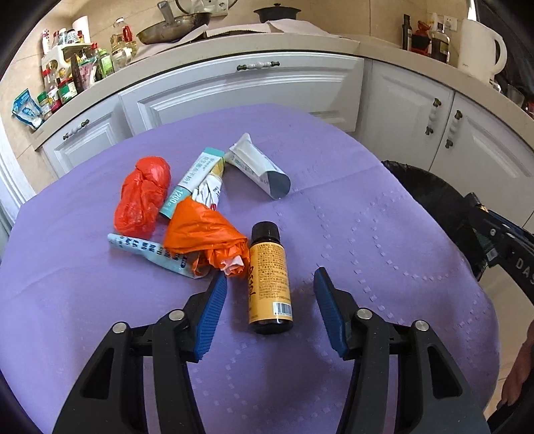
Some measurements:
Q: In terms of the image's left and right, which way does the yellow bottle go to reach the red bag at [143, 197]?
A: left
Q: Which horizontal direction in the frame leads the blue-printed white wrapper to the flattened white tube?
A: right
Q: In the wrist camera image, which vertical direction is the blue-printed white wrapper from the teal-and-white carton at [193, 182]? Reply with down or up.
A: down
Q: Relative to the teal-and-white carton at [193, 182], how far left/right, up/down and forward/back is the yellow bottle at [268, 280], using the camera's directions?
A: 7 cm right, 7 cm down and 7 cm back
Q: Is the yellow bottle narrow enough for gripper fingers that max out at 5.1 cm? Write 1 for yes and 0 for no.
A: 1
